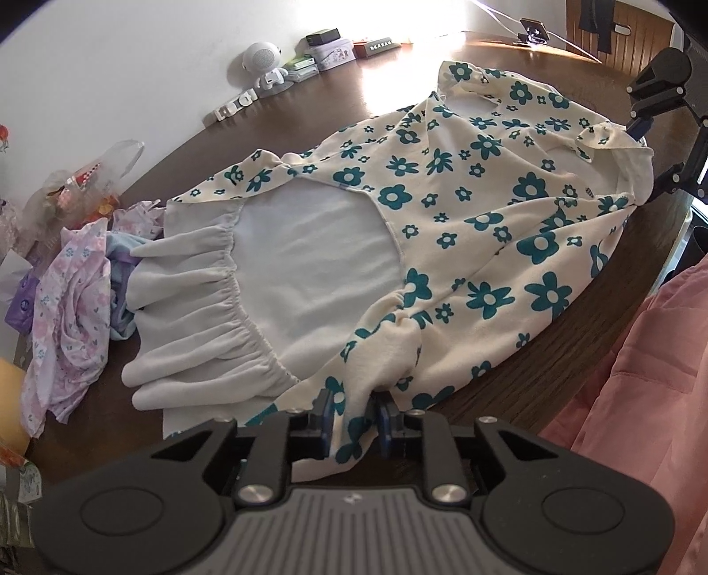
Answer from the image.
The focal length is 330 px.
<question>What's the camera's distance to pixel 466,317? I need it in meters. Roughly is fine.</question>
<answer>roughly 0.18 m</answer>
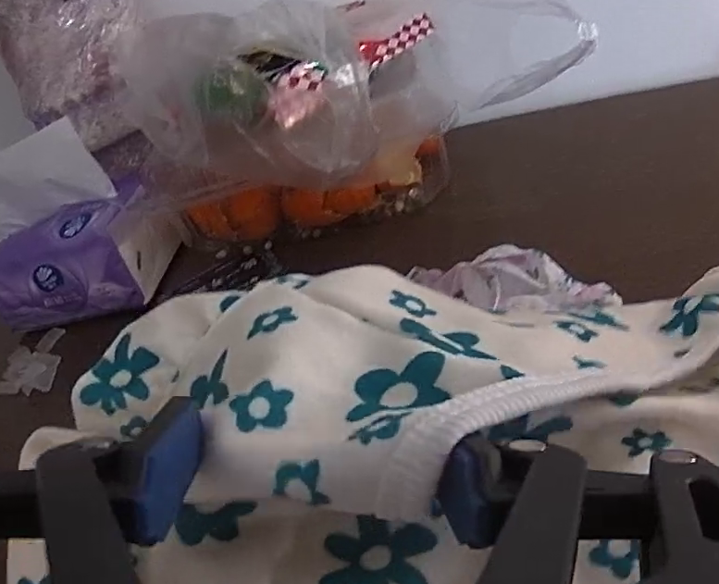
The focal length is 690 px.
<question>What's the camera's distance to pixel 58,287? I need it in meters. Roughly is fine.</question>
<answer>roughly 0.46 m</answer>
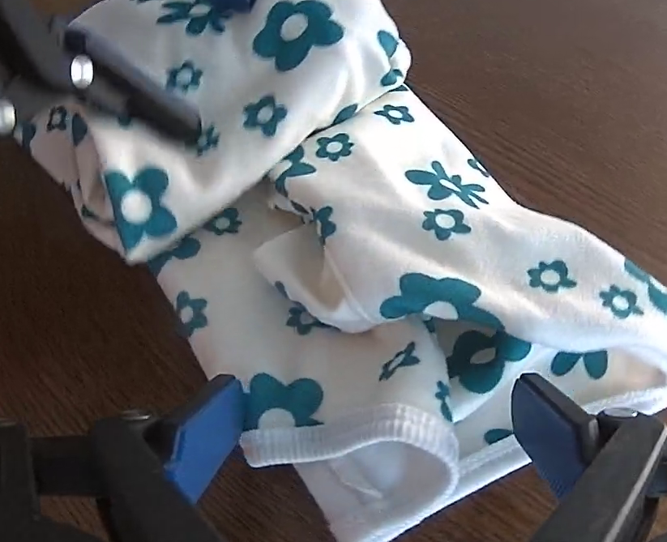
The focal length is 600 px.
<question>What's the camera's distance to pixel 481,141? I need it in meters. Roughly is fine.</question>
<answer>roughly 0.28 m</answer>
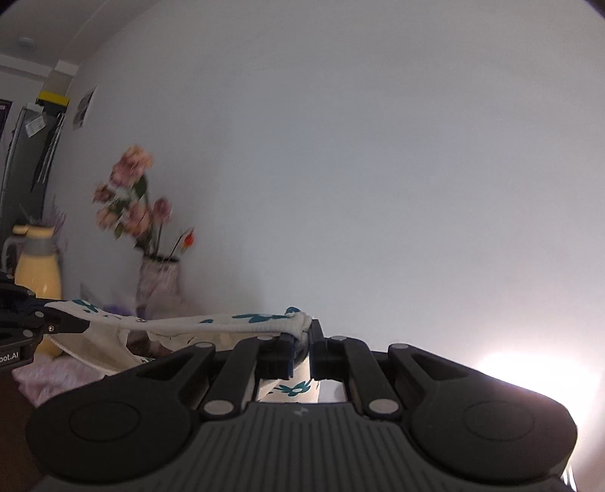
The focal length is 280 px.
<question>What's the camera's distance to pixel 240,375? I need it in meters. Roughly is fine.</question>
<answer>roughly 0.07 m</answer>
